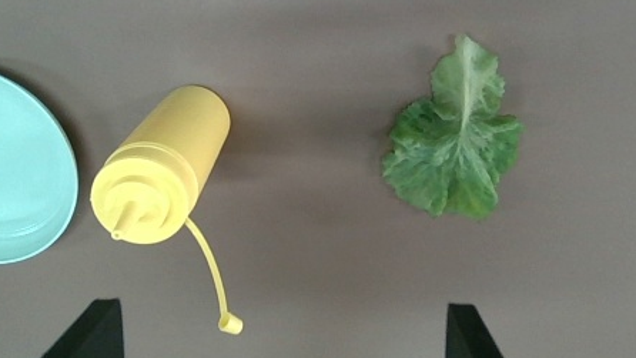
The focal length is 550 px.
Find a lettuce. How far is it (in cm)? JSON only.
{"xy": [454, 146], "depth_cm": 48.6}
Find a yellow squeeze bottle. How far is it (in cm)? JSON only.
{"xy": [149, 184], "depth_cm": 33.6}
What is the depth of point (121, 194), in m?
0.337
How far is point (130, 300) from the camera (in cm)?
57.1
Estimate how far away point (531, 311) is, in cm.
56.3
